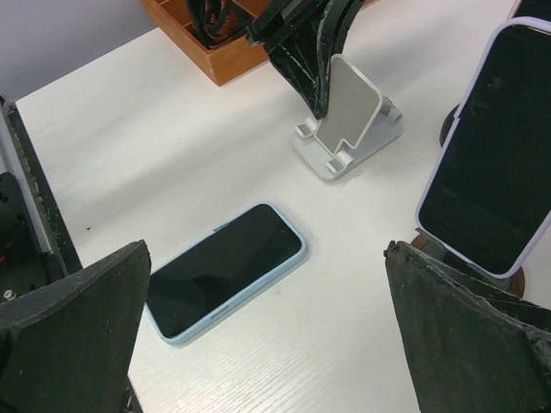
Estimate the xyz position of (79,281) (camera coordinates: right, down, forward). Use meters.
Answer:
(-0.049, 0.019, 0.103)

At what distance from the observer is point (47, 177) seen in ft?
1.650

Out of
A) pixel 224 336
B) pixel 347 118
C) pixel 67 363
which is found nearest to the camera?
pixel 67 363

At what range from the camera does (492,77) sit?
23.4 cm

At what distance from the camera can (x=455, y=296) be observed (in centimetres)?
9.4

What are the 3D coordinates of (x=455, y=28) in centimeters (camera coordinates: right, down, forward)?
(23.2, -23.1, 53.5)

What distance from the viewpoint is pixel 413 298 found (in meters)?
0.122

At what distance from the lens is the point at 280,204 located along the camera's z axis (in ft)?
1.376

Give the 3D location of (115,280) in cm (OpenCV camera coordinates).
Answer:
(-4.5, 2.1, 11.5)

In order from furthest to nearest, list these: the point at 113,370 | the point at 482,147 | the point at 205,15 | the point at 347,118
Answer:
the point at 205,15
the point at 347,118
the point at 482,147
the point at 113,370

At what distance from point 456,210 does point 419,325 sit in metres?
0.184

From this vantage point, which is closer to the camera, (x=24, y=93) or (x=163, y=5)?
(x=163, y=5)

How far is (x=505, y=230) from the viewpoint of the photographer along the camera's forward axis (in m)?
0.260

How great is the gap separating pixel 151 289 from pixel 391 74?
36.9 centimetres

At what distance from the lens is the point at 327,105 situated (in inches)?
15.59

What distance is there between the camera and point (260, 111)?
0.505 m

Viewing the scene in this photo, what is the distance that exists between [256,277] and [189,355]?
8.5 centimetres

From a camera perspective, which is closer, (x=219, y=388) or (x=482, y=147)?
(x=482, y=147)

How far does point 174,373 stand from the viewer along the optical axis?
34.0 centimetres

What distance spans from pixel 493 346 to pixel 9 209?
1.578ft

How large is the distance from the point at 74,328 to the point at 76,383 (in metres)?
0.013

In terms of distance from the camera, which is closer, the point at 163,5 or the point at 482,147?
the point at 482,147

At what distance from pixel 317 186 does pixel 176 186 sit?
0.155 m
